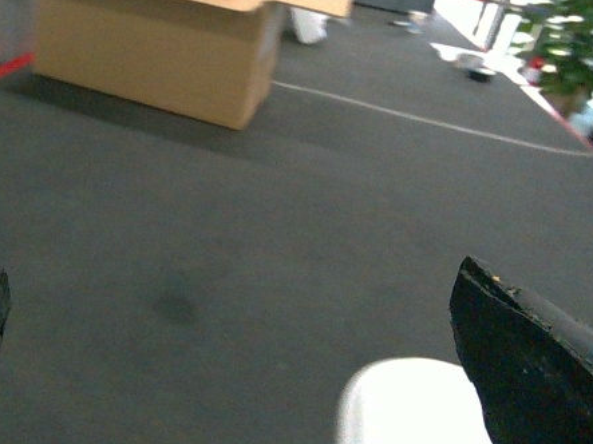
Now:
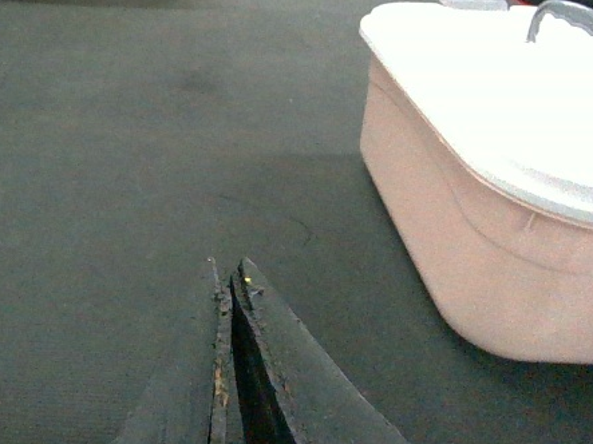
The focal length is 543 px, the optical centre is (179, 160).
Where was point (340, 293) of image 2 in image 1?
out of view
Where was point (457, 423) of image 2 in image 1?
out of view
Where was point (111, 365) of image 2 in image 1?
out of view
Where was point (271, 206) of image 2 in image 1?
out of view
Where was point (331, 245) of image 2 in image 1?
out of view
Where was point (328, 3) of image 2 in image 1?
[405, 179]
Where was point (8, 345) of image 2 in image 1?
out of view
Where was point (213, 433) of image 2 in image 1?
on the gripper
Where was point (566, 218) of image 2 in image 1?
out of view
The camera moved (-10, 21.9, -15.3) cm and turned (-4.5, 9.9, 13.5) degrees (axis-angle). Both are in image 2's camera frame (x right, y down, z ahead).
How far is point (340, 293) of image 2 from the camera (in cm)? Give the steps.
In image 1: out of view, so can't triangulate
Depth ≈ 40.3 cm
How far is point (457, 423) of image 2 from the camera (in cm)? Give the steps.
In image 1: out of view, so can't triangulate
Depth ≈ 31.7 cm
